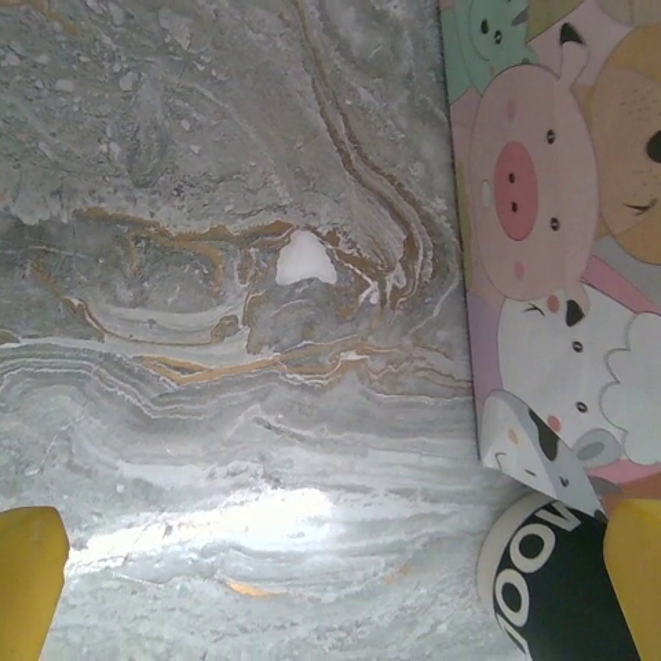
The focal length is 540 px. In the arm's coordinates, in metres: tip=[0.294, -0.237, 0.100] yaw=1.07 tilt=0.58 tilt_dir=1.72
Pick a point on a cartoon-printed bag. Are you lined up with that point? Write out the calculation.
Cartoon-printed bag: pixel (603, 116)
Where the gripper would land: (206, 418)
Offset right in the image ≈ 0.078 m
Offset up in the image ≈ 0.081 m
Image right, in the arm's axes = (cos(yaw), sin(yaw)) = (cos(1.07), sin(1.07)) = (0.480, 0.877)
Image up, in the arm's axes = (-sin(yaw), cos(yaw)) = (-0.877, 0.480)
Move = offset right × image right + offset up × image up = 0.078 × (0.480, 0.877) + 0.081 × (-0.877, 0.480) = (-0.034, 0.107) m
Goal = tip + move = (0.294, -0.237) + (-0.034, 0.107) = (0.260, -0.130) m
Length of the move = √((-0.034)² + 0.107²) = 0.112 m
Lined up (within 0.02 m)? 0.112 ≥ 0.02, so no
